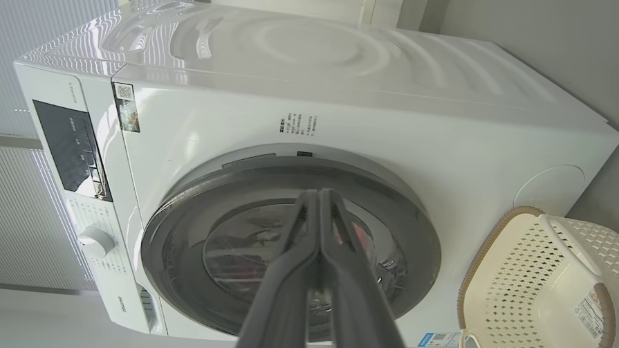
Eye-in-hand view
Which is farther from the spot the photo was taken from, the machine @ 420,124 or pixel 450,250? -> pixel 450,250
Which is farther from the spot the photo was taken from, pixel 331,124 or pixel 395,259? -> pixel 395,259
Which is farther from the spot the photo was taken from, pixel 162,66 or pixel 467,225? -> pixel 467,225
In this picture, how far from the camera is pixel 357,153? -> around 43.8 centimeters
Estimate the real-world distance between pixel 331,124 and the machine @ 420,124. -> around 10.8 centimeters
